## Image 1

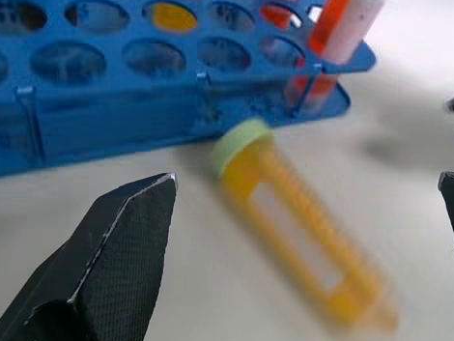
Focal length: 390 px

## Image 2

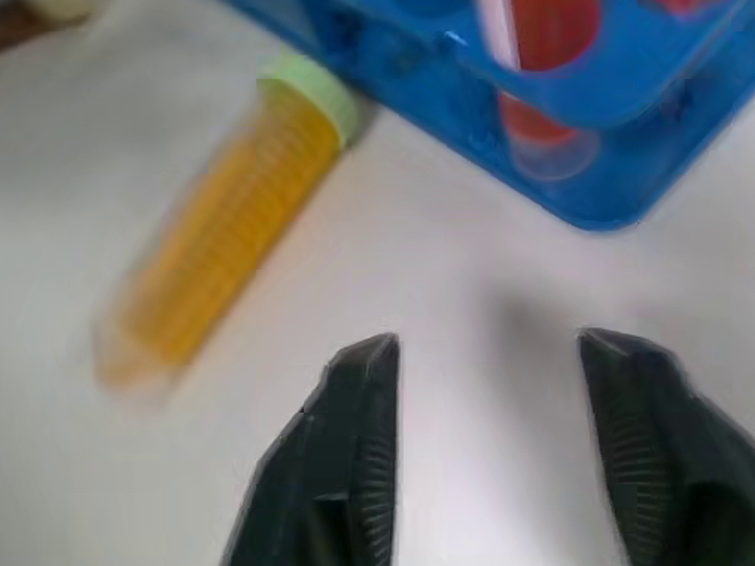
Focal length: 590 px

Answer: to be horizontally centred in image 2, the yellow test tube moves right.
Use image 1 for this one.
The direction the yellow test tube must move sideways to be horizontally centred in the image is left.
